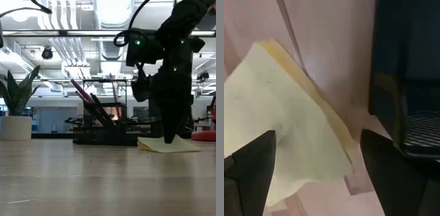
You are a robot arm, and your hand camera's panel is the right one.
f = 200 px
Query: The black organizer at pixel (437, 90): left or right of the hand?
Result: right
